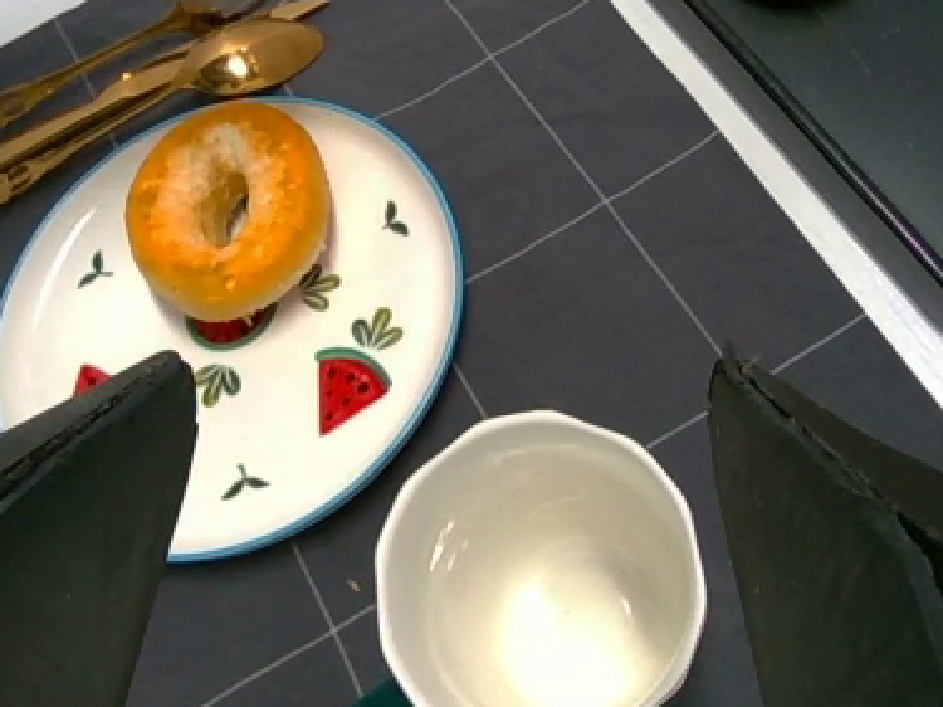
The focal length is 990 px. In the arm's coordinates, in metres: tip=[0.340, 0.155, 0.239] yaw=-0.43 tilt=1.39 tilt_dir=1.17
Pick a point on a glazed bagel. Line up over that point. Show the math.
Glazed bagel: at (227, 210)
Going straight down, the gripper lands at: (573, 593)
Gap right in the image ≈ -0.143 m
Gap up in the image ≈ 0.162 m
Image right, in the arm's axes = (cos(yaw), sin(yaw)) = (cos(-0.43), sin(-0.43)) = (0.909, -0.417)
Image up, in the arm's axes = (-sin(yaw), cos(yaw)) = (0.417, 0.909)
Move = gap right × image right + gap up × image up = -0.143 × (0.909, -0.417) + 0.162 × (0.417, 0.909) = (-0.062, 0.207) m
New position = tip + move = (0.340, 0.155) + (-0.062, 0.207) = (0.278, 0.362) m
Distance to move = √((-0.062)² + 0.207²) = 0.216 m
Lined up already (within 0.02 m)? 0.216 ≥ 0.02, so no
